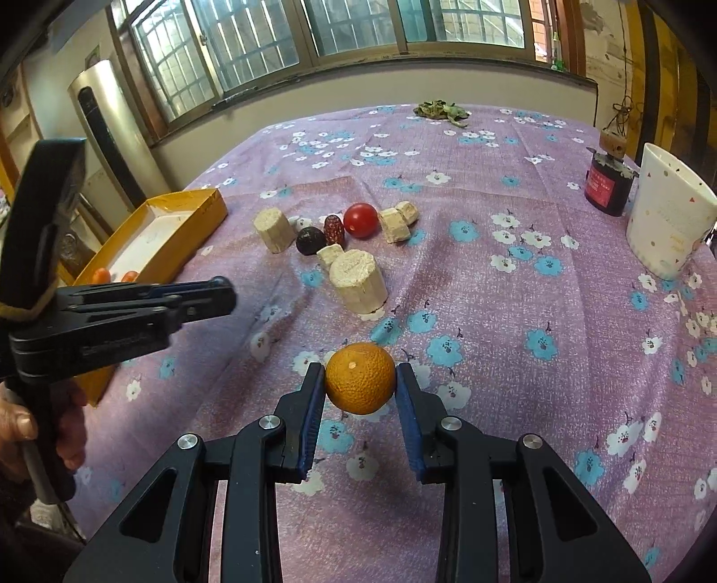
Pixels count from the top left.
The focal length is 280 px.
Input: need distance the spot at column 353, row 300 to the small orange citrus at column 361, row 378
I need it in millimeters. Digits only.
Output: 79
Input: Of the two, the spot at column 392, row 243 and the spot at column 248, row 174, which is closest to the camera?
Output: spot at column 392, row 243
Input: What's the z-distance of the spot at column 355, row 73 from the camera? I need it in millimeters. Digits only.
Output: 939
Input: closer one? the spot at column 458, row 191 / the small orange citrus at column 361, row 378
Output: small orange citrus at column 361, row 378
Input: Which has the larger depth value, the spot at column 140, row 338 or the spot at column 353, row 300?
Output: spot at column 353, row 300
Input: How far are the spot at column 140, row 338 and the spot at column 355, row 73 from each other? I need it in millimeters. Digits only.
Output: 1347
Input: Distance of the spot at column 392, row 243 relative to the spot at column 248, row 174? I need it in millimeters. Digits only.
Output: 344
